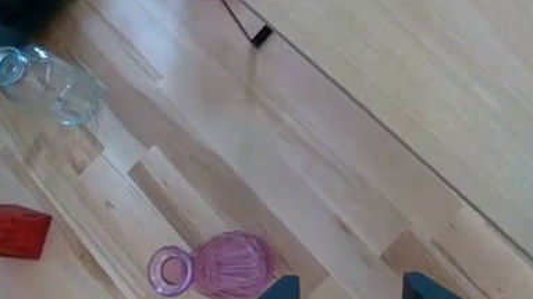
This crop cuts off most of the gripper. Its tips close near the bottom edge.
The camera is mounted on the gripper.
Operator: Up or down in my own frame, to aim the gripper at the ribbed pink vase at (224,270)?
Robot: down
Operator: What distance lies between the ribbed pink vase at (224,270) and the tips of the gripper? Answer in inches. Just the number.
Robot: 10.4
